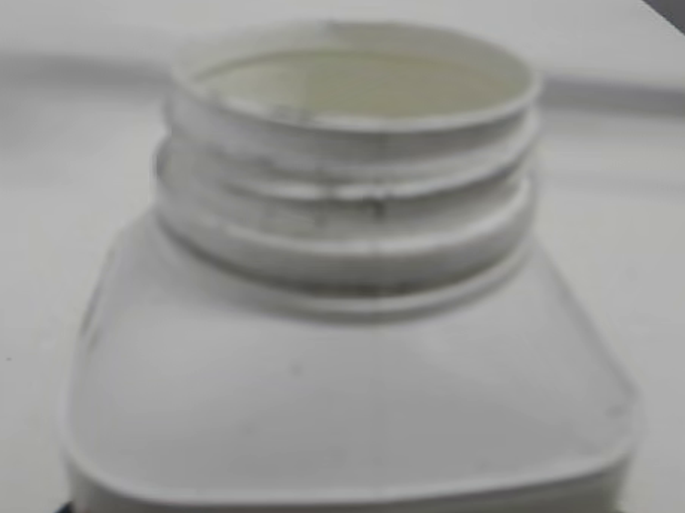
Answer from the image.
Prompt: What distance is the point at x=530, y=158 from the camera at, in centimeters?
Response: 32.9 centimetres

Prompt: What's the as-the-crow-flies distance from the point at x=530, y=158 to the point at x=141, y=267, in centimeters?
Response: 17.9 centimetres

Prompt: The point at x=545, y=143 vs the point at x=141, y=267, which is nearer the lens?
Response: The point at x=141, y=267

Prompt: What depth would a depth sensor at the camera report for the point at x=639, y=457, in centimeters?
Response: 19.4 centimetres

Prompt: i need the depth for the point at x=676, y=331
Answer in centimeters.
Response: 23.9 centimetres

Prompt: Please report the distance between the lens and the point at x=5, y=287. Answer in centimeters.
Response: 23.1 centimetres

